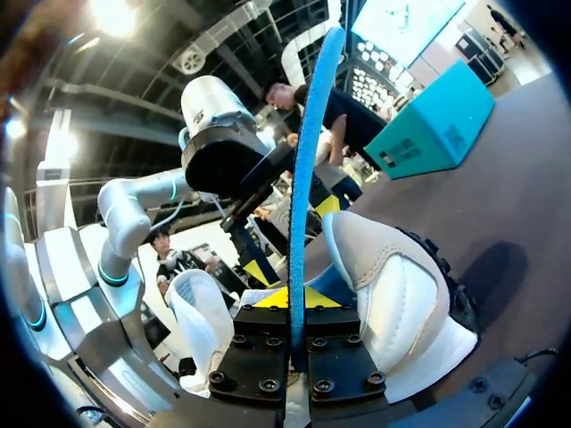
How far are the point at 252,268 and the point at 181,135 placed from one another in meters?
0.26

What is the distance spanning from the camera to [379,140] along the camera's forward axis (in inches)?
17.15

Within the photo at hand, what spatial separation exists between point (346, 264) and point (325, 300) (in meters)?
0.02

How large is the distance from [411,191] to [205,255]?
3.07m

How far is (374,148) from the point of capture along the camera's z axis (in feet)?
1.66

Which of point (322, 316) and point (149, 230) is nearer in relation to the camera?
point (322, 316)

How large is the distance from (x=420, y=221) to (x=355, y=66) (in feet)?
23.96

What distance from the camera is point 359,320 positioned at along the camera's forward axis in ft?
0.23

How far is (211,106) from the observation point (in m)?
0.20

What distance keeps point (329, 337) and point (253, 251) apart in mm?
147

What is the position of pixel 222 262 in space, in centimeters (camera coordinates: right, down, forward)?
(-128.5, 73.8, 296.4)

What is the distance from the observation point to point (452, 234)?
0.15 meters

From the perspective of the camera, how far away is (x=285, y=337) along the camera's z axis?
0.241 feet

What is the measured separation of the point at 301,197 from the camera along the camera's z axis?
7.0 cm

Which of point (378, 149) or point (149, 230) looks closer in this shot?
point (149, 230)

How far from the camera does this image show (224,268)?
2.88 meters

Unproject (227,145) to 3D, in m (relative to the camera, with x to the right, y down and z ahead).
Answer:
(-0.063, -0.065, 0.150)

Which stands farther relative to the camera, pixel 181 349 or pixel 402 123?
pixel 181 349

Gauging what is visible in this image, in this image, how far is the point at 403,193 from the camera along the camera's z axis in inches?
15.31

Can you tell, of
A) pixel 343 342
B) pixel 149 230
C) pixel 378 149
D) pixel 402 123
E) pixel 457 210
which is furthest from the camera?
pixel 378 149

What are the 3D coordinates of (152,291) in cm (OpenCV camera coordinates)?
(-218.3, 107.6, 203.0)

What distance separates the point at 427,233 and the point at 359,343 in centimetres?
20.3

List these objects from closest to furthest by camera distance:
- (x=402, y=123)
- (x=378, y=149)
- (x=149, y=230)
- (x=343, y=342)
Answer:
(x=343, y=342)
(x=402, y=123)
(x=149, y=230)
(x=378, y=149)
